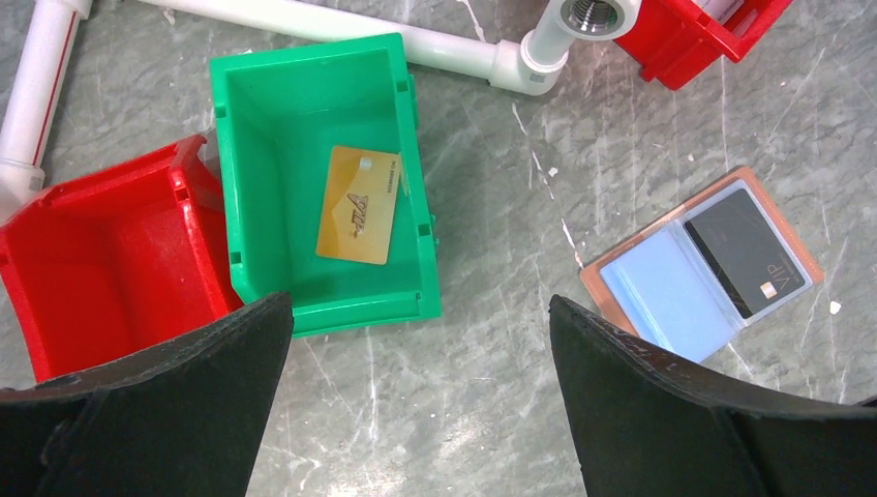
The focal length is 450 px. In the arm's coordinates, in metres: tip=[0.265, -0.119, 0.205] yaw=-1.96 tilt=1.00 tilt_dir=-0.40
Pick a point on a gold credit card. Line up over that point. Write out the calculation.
Gold credit card: pixel (363, 170)
Going straight down, the gripper lands at: (422, 303)
Gap right in the image ~ -0.048 m
Gap up in the image ~ 0.100 m
Image right, in the arm's axes = (cos(yaw), sin(yaw)) = (cos(-1.96), sin(-1.96)) = (-0.379, -0.925)
Image up, in the arm's axes = (-sin(yaw), cos(yaw)) = (0.925, -0.379)
Move = gap right * image right + gap up * image up = -0.048 * (-0.379, -0.925) + 0.100 * (0.925, -0.379) = (0.111, 0.006) m
New position = tip + move = (0.265, -0.119) + (0.111, 0.006) = (0.376, -0.113) m
Distance to move = sqrt(0.111**2 + 0.006**2) = 0.111 m
Already lined up (within 0.02 m)? 0.111 >= 0.02, so no
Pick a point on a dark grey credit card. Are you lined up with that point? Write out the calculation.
Dark grey credit card: pixel (747, 258)
Going straight down, the gripper lands at: (422, 303)
Gap right in the image ~ 0.244 m
Gap up in the image ~ 0.036 m
Image right, in the arm's axes = (cos(yaw), sin(yaw)) = (cos(-1.96), sin(-1.96)) = (-0.379, -0.925)
Image up, in the arm's axes = (-sin(yaw), cos(yaw)) = (0.925, -0.379)
Move = gap right * image right + gap up * image up = 0.244 * (-0.379, -0.925) + 0.036 * (0.925, -0.379) = (-0.059, -0.239) m
New position = tip + move = (0.265, -0.119) + (-0.059, -0.239) = (0.206, -0.358) m
Distance to move = sqrt((-0.059)**2 + (-0.239)**2) = 0.246 m
Lined up (within 0.02 m)? 0.246 >= 0.02, so no
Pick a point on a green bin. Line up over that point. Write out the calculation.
Green bin: pixel (308, 98)
Going straight down, the gripper lands at: (422, 303)
Gap right in the image ~ -0.083 m
Gap up in the image ~ 0.141 m
Image right, in the arm's axes = (cos(yaw), sin(yaw)) = (cos(-1.96), sin(-1.96)) = (-0.379, -0.925)
Image up, in the arm's axes = (-sin(yaw), cos(yaw)) = (0.925, -0.379)
Move = gap right * image right + gap up * image up = -0.083 * (-0.379, -0.925) + 0.141 * (0.925, -0.379) = (0.162, 0.023) m
New position = tip + move = (0.265, -0.119) + (0.162, 0.023) = (0.427, -0.096) m
Distance to move = sqrt(0.162**2 + 0.023**2) = 0.164 m
Already lined up (within 0.02 m)? 0.164 >= 0.02, so no
